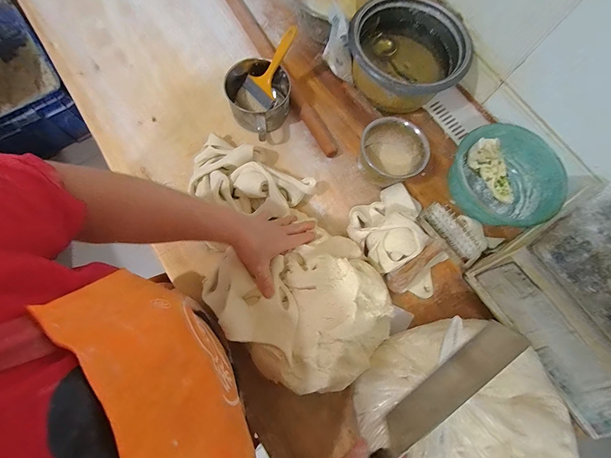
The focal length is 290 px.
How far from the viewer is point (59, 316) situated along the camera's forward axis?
0.199m

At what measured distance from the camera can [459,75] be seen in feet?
1.827

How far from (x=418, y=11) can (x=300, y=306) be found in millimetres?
679

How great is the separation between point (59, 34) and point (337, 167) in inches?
32.91

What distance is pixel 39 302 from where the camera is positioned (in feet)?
0.648

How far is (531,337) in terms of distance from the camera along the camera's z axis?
0.510 m

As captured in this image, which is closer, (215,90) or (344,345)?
(344,345)

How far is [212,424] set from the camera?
10.33 inches

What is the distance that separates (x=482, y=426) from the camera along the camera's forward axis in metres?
0.439

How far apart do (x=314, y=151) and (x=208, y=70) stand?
33.2cm

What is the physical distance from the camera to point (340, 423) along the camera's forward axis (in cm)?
49.7

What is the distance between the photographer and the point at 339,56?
61.3 centimetres

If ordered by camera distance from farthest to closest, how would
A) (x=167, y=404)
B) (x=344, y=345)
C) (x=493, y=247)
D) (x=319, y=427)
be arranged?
(x=493, y=247)
(x=319, y=427)
(x=344, y=345)
(x=167, y=404)

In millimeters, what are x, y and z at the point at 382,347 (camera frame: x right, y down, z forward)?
(132, 205, 494)

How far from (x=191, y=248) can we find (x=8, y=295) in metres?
0.369

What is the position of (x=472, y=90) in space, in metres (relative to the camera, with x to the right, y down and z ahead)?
(0.397, -0.332, 0.680)

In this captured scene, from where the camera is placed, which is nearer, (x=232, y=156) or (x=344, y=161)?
(x=232, y=156)

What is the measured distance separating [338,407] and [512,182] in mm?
598

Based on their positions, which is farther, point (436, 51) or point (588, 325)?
point (436, 51)

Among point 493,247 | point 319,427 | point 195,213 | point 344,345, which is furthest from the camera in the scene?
point 493,247

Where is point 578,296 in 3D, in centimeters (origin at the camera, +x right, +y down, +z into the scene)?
(44.3, 10.9, 46.5)

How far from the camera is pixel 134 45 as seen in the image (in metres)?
0.722

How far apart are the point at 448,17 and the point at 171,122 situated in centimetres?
64.6
